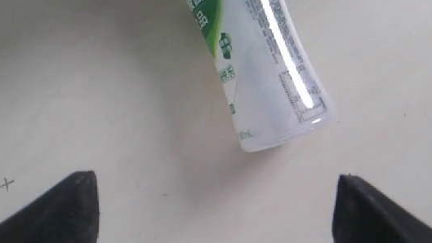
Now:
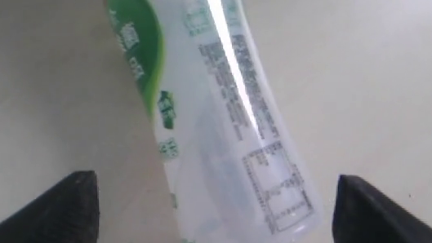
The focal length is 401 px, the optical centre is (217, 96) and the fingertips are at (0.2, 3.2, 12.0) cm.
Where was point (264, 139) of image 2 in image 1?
[293, 63]
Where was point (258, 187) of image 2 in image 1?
[289, 93]
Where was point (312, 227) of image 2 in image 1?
[326, 121]
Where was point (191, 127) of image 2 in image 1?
[243, 56]
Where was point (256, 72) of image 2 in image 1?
[285, 18]
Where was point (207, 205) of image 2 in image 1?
[256, 107]
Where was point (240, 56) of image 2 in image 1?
[274, 7]
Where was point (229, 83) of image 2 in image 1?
[267, 26]
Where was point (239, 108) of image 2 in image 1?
[275, 42]
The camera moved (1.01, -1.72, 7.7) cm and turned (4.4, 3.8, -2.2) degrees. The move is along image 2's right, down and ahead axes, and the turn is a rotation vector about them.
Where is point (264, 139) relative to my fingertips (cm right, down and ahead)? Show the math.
In image 1: (293, 63)
Lens distortion: small
Without the rotation = (293, 63) rotated by (-4.4, -3.8, 2.2) degrees = (266, 96)
Shift in y = 96 - 139 = -43 px
Pixels from centre = 96 - 96 = 0 px
Depth = (focal length * move down - pixels from centre * move ahead) / shift = (401 * (-1.72) - 0 * 7.7) / (-43) = (-689.72 - 0) / (-43) = -689.72 / (-43) = 16.0 cm
Right of the camera = (x - centre x) * depth / focal length = (264 - 217) * 16.0 / 401 = 1.9 cm
Down from the camera = (y - centre y) * depth / focal length = (139 - 96) * 16.0 / 401 = 1.7 cm
Offset = (right, down, depth) - fingertips = (1.9, 1.7, 16.0) - (0.2, 3.2, 12.0) = (1.7, -1.5, 4.0) cm
Would closing now pinch that exact spot? no
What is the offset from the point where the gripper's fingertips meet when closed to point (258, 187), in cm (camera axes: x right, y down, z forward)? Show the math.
In image 1: (289, 93)
Lens distortion: small
Without the rotation = (289, 93) rotated by (-4.4, -3.8, 2.2) degrees = (261, 126)
Shift in y = 126 - 187 = -61 px
Pixels from centre = 126 - 96 = 30 px
Depth = (focal length * move down - pixels from centre * move ahead) / shift = (401 * (-1.72) - 30 * 7.7) / (-61) = (-689.72 - 231) / (-61) = -920.72 / (-61) = 15.1 cm
Right of the camera = (x - centre x) * depth / focal length = (258 - 217) * 15.1 / 401 = 1.5 cm
Down from the camera = (y - centre y) * depth / focal length = (187 - 96) * 15.1 / 401 = 3.4 cm
Offset = (right, down, depth) - fingertips = (1.5, 3.4, 15.1) - (0.2, 3.2, 12.0) = (1.3, 0.2, 3.1) cm
Would closing now pinch that exact spot? no
